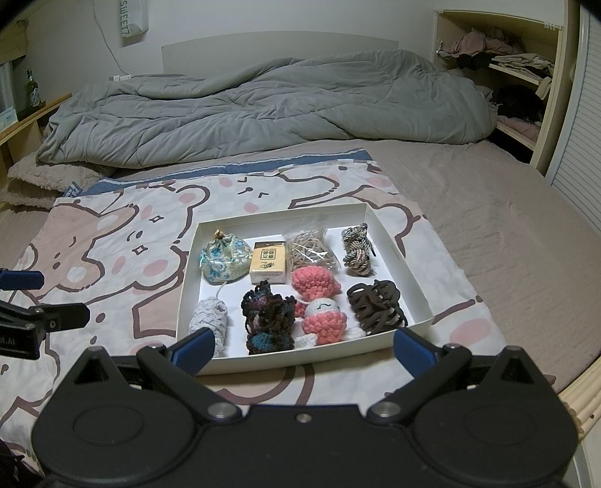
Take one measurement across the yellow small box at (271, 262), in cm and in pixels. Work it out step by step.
Real size ≈ 5.4 cm
Edge pixels: (251, 262), (286, 262)
Size in the image = 286 − 251 = 35 px
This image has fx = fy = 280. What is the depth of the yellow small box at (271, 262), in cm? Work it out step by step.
Distance = focal length × real size ÷ size in the image = 280 × 5.4 ÷ 35 = 43.2 cm
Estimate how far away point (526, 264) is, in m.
0.47
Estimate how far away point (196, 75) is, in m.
1.04
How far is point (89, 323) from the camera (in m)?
0.36
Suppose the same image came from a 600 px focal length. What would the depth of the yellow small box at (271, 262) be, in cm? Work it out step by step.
Distance = focal length × real size ÷ size in the image = 600 × 5.4 ÷ 35 = 92.6 cm
